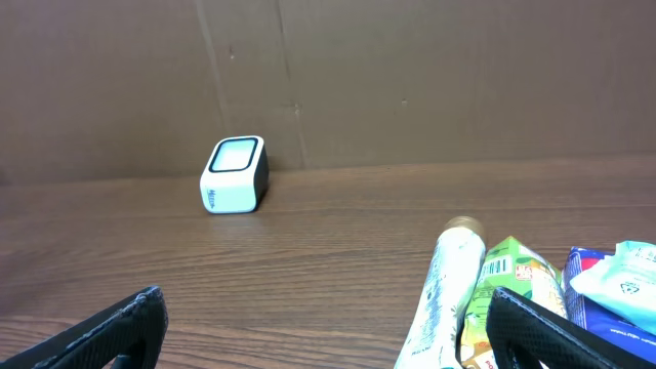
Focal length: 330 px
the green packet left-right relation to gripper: right
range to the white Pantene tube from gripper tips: 17.5 cm
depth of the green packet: 27.4 cm
